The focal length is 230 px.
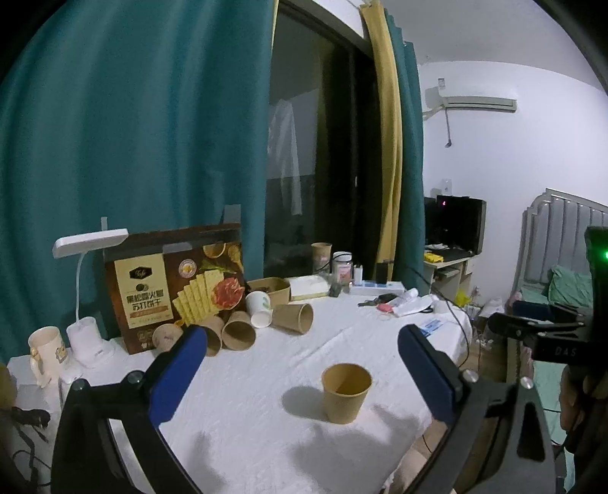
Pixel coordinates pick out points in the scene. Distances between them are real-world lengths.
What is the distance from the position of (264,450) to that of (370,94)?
158.6 cm

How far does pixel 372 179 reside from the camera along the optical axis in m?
1.208

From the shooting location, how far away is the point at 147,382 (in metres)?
0.062

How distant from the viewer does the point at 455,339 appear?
1.530 ft

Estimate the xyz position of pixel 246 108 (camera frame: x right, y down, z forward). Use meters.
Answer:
(-0.150, -0.409, 0.523)

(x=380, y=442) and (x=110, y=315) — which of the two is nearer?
(x=380, y=442)

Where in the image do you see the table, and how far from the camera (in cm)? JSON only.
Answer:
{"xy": [266, 437], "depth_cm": 25.9}

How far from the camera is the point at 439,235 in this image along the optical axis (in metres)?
1.722

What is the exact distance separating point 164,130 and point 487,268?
2.402 meters

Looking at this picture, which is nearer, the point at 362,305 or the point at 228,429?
the point at 228,429

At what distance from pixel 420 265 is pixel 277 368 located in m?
1.044

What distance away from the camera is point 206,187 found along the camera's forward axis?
58.1 centimetres

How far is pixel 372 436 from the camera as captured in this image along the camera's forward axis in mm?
254

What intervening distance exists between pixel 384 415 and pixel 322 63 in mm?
1886

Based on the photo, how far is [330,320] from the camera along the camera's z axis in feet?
1.993

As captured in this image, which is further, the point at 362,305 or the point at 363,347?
the point at 362,305

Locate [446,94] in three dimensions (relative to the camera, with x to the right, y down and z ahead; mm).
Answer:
(1404, -1587, 1498)

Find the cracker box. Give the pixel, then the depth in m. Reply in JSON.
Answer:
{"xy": [175, 285], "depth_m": 0.455}

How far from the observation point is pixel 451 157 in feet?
5.705
